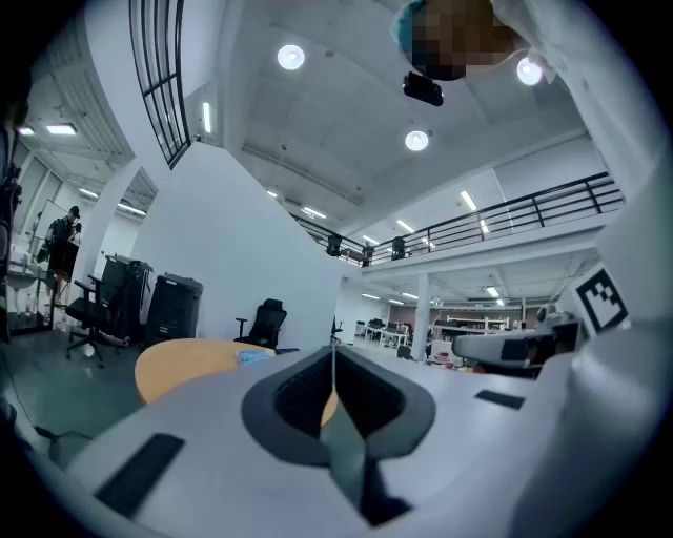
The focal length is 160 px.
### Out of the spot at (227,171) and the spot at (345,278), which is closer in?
Closer: the spot at (227,171)

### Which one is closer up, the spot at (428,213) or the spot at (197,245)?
Looks like the spot at (197,245).

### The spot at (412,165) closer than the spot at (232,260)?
no

